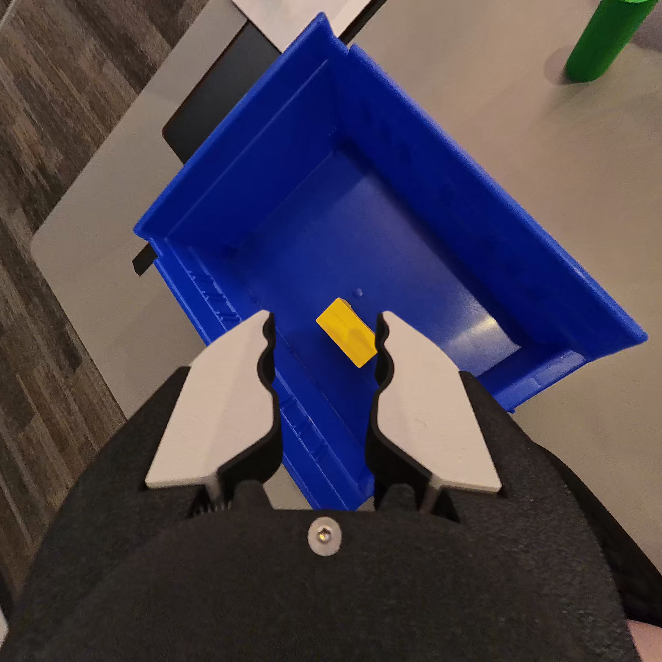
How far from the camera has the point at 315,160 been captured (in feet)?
0.967

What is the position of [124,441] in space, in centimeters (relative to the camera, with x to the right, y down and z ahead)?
(-4.9, 2.6, 6.8)

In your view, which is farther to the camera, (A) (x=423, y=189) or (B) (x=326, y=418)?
(B) (x=326, y=418)

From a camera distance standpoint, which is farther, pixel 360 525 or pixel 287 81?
pixel 287 81

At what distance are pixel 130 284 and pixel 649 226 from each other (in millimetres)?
527

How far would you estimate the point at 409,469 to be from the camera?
6.6 centimetres

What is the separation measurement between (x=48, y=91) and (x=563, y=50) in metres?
2.298

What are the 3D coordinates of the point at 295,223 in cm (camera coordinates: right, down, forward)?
(-3.8, -11.3, 31.0)

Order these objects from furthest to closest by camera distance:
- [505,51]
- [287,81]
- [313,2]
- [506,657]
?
1. [313,2]
2. [505,51]
3. [287,81]
4. [506,657]

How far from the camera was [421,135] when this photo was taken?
0.191 metres

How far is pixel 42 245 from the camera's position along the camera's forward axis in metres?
0.420

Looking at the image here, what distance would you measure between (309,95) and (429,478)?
28.4 centimetres

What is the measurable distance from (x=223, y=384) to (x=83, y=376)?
1.792 metres

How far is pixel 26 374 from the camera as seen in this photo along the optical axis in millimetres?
1542

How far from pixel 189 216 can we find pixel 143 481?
0.256m

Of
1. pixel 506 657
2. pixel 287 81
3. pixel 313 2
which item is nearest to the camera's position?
pixel 506 657

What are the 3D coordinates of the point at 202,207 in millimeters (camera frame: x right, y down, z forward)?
(-115, -110, 262)

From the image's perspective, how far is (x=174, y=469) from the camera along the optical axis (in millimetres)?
62

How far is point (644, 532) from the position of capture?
0.229m

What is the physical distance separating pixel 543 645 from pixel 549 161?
0.319 meters

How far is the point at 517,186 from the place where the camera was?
25.5 cm

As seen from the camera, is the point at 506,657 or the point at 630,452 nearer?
the point at 506,657

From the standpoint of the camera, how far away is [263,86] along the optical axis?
8.32 inches
